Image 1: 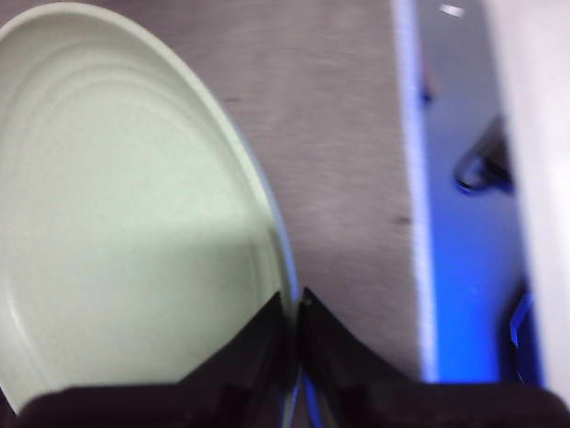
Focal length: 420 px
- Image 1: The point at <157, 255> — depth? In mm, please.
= 170
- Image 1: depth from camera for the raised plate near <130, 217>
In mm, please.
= 173
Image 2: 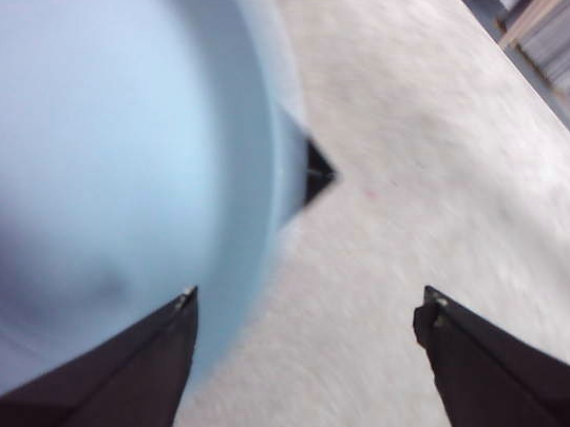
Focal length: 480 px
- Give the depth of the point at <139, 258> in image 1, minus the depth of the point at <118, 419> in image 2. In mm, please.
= 85
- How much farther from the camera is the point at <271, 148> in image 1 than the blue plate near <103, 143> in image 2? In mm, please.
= 90
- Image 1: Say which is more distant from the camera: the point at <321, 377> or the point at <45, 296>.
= point at <45, 296>
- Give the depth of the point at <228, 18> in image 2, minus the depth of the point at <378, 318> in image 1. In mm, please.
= -44
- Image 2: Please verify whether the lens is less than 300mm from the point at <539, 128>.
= no
